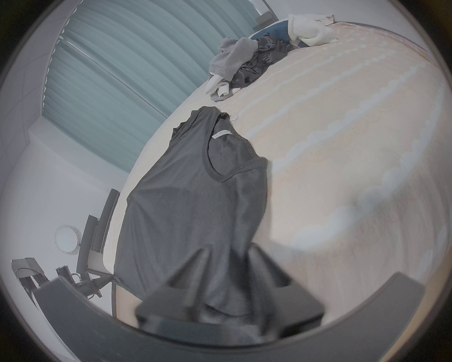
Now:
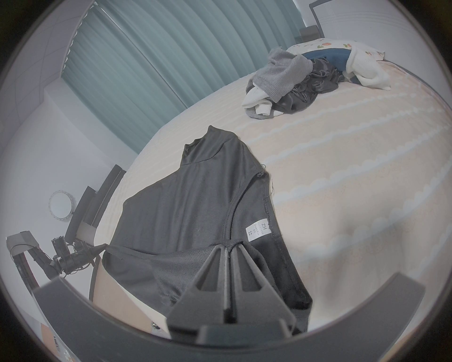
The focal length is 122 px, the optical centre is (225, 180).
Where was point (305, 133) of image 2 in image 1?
[257, 93]
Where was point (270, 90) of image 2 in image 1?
[221, 72]
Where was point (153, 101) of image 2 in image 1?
[135, 119]
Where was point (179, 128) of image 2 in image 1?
[162, 135]
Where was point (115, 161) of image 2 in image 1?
[111, 185]
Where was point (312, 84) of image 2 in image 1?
[262, 58]
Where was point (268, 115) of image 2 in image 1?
[228, 94]
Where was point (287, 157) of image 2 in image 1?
[243, 114]
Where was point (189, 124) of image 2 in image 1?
[170, 128]
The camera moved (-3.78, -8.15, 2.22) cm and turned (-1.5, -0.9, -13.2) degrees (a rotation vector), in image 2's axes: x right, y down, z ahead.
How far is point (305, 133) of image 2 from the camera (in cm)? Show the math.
Same point in image 1: (257, 93)
Lens distortion: too large to triangulate
Depth ≈ 19.3 cm
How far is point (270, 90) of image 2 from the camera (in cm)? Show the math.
Same point in image 1: (221, 72)
Lens distortion: too large to triangulate
Depth ≈ 21.8 cm
